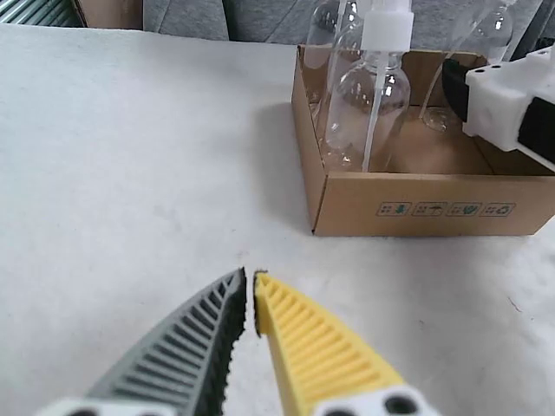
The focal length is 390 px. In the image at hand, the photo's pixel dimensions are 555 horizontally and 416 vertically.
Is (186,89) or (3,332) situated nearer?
(3,332)

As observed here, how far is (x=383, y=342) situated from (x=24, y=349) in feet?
0.601

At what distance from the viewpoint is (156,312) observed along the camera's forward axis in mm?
213

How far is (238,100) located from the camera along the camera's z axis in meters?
0.359

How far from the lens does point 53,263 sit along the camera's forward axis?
230mm

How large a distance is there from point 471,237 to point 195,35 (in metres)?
0.343

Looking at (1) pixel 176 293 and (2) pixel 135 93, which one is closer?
(1) pixel 176 293

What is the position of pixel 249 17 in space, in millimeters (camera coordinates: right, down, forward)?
(-31, -203, 417)

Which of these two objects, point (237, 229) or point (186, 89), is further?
point (186, 89)

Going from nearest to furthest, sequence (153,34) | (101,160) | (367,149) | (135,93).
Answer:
1. (367,149)
2. (101,160)
3. (135,93)
4. (153,34)

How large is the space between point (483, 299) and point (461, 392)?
0.061m

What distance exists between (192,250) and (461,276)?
0.550 ft

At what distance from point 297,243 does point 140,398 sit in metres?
0.180

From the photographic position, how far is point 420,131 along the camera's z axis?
1.120 ft

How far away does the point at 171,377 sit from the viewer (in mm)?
83

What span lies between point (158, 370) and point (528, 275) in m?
0.246

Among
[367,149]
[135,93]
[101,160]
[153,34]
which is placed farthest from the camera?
[153,34]

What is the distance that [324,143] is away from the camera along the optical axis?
0.871 feet

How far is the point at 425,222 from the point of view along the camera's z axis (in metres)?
0.249

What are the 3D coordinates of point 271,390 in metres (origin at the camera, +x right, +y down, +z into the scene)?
(-0.003, 0.087, 0.190)

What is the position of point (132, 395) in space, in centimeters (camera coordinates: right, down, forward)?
(-2.9, 3.7, 7.7)

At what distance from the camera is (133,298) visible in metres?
0.218

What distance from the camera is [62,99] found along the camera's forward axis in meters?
0.344
